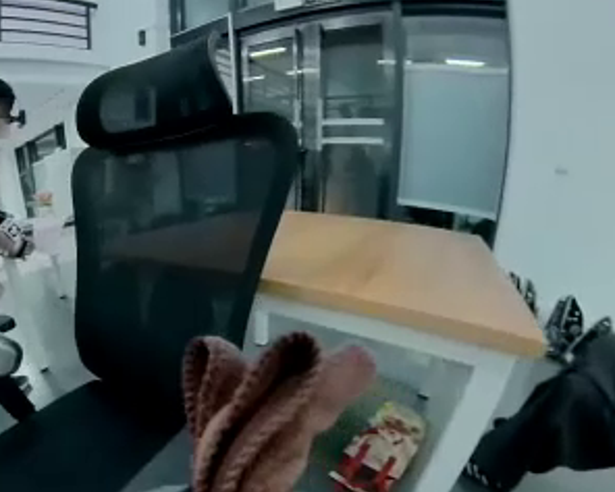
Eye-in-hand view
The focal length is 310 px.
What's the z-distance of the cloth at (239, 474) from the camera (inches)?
2.6 inches
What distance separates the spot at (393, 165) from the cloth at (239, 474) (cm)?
304.2 centimetres
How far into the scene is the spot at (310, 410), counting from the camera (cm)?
8.4 centimetres
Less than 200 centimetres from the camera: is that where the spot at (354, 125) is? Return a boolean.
false
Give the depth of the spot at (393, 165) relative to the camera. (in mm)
2902 millimetres
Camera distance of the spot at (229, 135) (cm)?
47.0 centimetres
